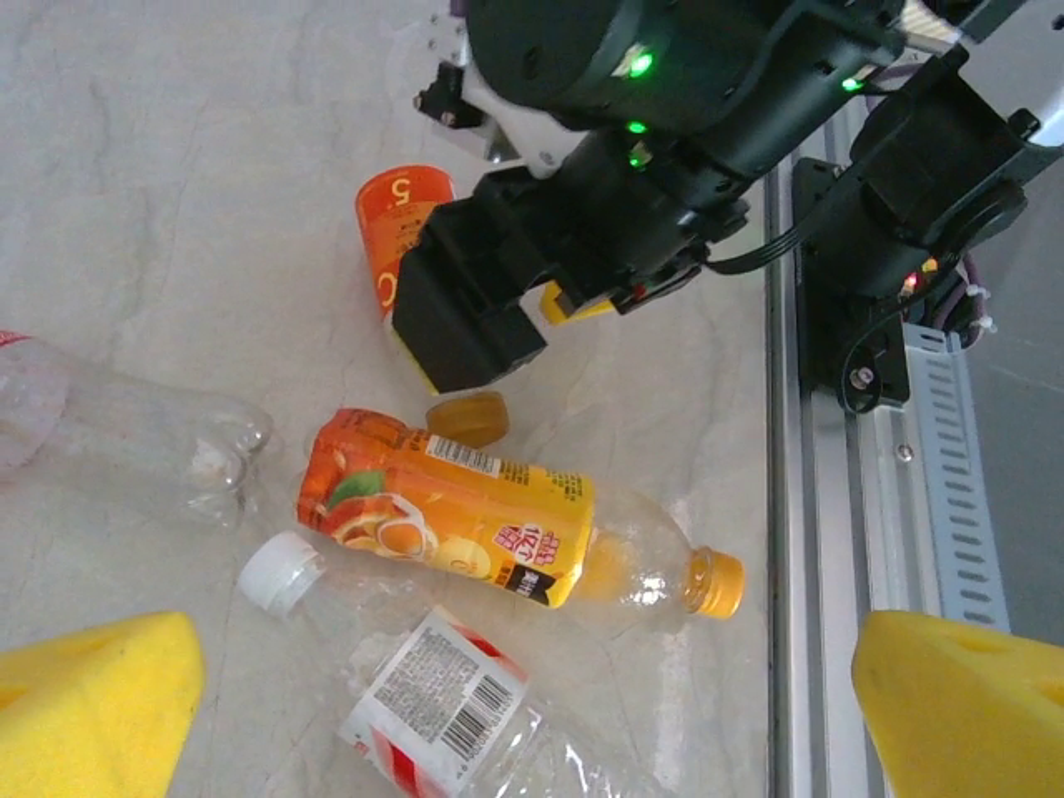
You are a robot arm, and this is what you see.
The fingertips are 22.9cm off the table.
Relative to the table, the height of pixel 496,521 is 5.9cm.
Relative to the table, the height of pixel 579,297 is 14.0cm.
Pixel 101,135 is 0.0cm above the table.
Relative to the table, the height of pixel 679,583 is 3.2cm.
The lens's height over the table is 32.6cm.
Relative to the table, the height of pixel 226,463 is 5.2cm.
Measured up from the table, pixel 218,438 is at 5.4cm.
